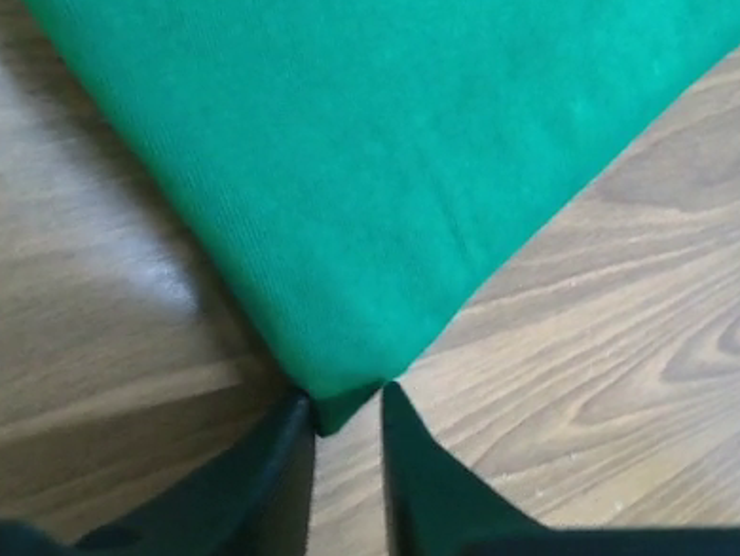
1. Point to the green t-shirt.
(x=389, y=92)
